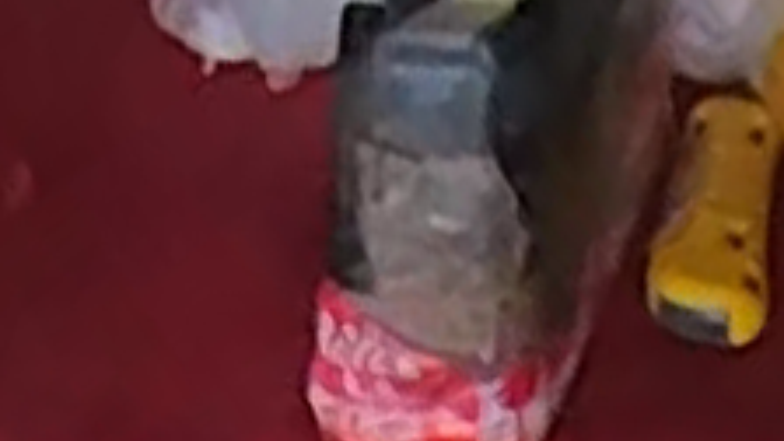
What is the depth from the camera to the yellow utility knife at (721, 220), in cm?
65.7
